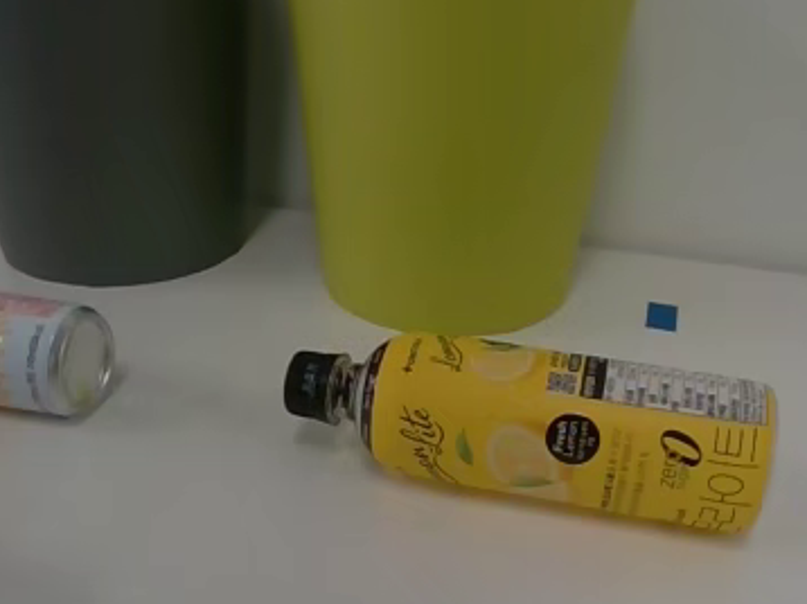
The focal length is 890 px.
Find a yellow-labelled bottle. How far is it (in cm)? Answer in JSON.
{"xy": [544, 431], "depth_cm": 35.1}
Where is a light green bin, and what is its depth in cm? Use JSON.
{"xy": [456, 93], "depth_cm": 42.8}
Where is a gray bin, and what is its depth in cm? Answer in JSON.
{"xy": [93, 59], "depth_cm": 46.0}
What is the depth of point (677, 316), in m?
0.56
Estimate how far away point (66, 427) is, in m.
0.41
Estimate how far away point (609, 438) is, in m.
0.35
